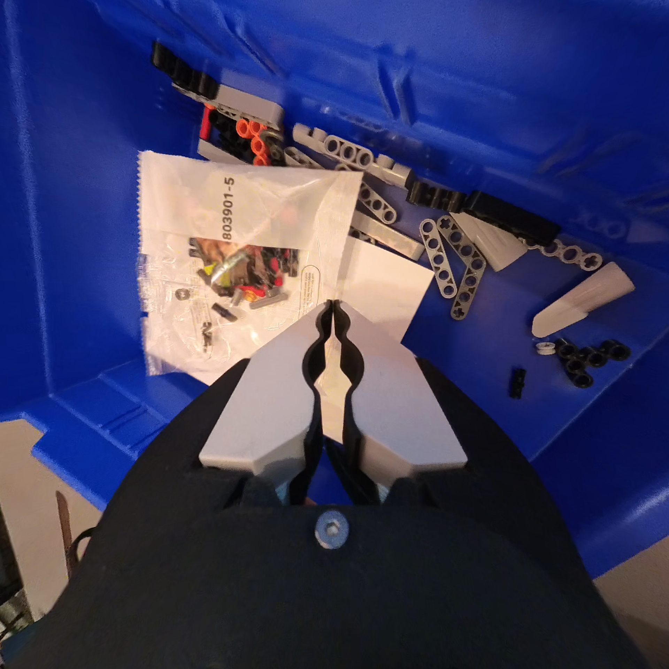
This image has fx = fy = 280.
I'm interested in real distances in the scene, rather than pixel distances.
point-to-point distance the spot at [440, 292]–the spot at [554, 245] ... 51 millimetres
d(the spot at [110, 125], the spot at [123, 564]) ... 179 millimetres
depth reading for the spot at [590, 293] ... 120 millimetres
